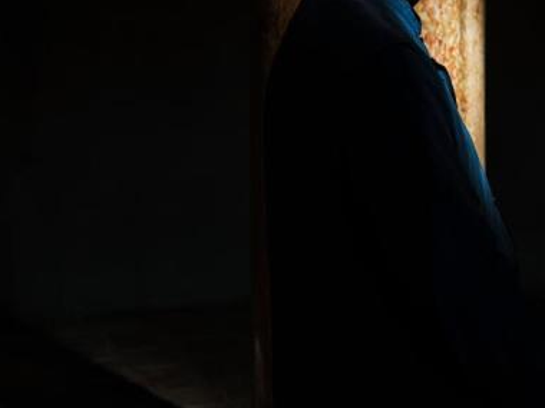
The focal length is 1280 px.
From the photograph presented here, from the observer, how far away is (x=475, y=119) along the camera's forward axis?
3.13m

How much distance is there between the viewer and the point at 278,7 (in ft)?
10.5

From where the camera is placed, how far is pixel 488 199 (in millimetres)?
1777

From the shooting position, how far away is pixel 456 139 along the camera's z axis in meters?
1.73
